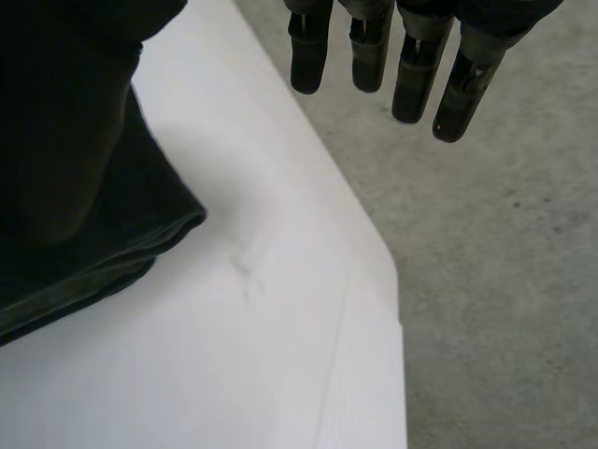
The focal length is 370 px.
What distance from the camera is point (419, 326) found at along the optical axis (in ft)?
2.283

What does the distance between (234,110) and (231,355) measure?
234 millimetres

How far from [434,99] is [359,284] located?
299 mm

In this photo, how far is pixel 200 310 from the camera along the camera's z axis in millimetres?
198

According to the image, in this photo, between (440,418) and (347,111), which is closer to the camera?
(347,111)

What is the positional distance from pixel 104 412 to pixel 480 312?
0.662m

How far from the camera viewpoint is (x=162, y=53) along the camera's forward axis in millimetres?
285

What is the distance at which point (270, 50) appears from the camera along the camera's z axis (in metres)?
0.555

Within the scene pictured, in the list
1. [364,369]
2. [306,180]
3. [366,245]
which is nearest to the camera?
[364,369]

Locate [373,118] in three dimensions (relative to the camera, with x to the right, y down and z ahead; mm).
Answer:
(118, -158, 562)

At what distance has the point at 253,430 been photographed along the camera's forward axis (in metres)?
0.191

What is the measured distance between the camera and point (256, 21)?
21.40 inches

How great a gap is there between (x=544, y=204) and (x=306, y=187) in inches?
15.25

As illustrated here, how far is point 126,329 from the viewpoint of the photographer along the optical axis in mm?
157

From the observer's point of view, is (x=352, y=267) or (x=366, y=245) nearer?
(x=352, y=267)

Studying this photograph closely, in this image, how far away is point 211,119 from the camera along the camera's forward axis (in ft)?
0.997

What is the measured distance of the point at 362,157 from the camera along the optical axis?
59.1 cm

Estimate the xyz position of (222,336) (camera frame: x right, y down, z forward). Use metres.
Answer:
(-0.040, 0.063, 0.203)

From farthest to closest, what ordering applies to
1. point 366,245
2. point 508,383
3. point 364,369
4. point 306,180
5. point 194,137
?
point 508,383, point 366,245, point 306,180, point 364,369, point 194,137

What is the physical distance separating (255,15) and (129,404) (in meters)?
0.547

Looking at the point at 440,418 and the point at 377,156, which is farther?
the point at 440,418

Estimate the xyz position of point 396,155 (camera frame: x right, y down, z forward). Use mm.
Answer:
(158, -103, 577)

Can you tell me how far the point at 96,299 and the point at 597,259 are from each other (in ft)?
2.281
